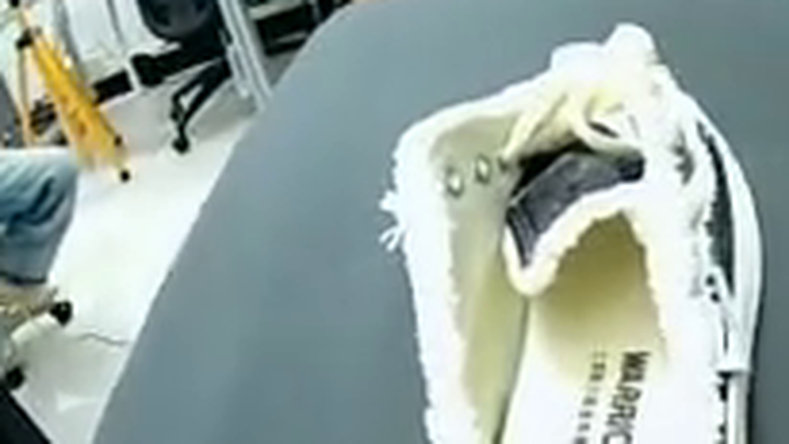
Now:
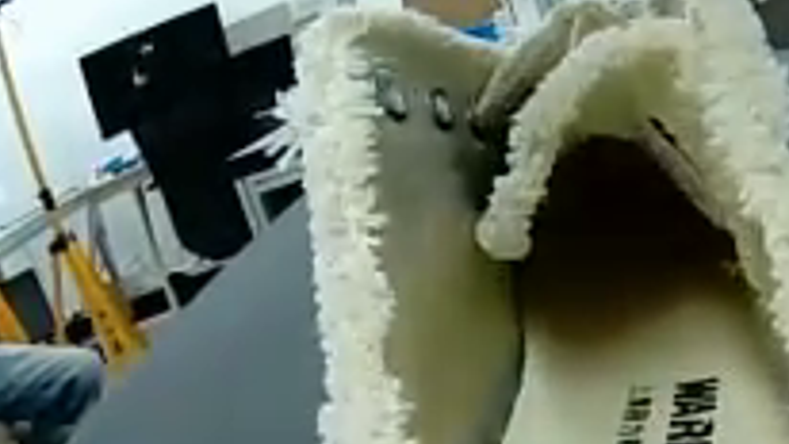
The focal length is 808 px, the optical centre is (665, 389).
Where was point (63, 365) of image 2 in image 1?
[38, 167]
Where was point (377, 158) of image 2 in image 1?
[451, 247]
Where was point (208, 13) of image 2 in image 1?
out of view
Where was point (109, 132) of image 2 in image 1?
out of view
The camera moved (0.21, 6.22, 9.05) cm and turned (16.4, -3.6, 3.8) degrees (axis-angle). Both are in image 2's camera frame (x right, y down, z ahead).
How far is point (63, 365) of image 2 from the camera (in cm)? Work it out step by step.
Match in image 1: (38, 167)
Lens distortion: too large to triangulate
Depth by eye ~ 157.1 cm
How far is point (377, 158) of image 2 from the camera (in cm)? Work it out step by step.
Match in image 1: (451, 247)
Lens distortion: too large to triangulate
Depth by eye ~ 11.9 cm
